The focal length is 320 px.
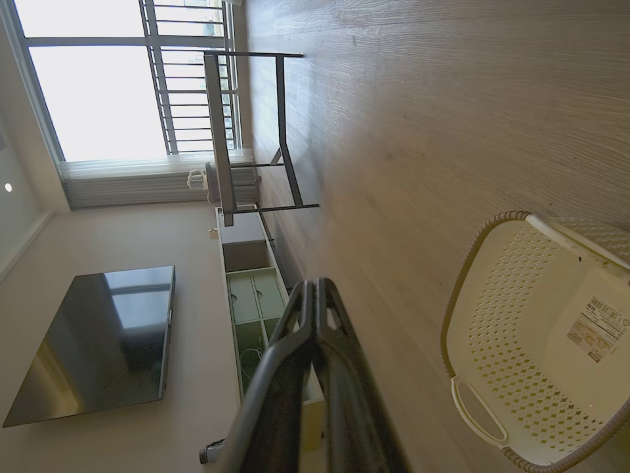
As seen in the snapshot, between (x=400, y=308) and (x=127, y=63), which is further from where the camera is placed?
(x=127, y=63)

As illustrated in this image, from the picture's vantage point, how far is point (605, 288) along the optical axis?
40.4cm

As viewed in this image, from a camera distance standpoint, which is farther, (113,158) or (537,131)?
(113,158)

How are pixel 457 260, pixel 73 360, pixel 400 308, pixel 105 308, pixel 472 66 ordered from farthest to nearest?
pixel 105 308, pixel 73 360, pixel 400 308, pixel 457 260, pixel 472 66

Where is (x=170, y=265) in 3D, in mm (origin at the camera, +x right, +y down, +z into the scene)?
(-1174, 232, 2627)

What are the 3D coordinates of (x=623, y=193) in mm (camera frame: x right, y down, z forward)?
(378, -53, 385)

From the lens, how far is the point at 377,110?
96.0 cm

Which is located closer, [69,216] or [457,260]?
[457,260]

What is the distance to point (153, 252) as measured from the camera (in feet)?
9.08

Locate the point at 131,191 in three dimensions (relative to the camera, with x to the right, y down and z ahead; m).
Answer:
(-1.960, -0.482, 3.433)

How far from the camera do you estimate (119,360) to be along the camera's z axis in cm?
171.9

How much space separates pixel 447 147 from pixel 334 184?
2.346ft

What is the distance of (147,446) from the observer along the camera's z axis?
1.45 meters

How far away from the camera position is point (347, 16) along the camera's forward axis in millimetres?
1078

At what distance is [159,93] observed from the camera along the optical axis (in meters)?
3.23

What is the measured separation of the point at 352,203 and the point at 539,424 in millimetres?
873

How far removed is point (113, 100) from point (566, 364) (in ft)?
12.72

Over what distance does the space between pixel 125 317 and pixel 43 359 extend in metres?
0.44

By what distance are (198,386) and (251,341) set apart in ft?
1.23

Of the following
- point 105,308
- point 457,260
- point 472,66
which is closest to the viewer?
point 472,66

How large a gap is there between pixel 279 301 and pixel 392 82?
1.33 metres

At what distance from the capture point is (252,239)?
2326mm

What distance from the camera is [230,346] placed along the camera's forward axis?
6.468 feet
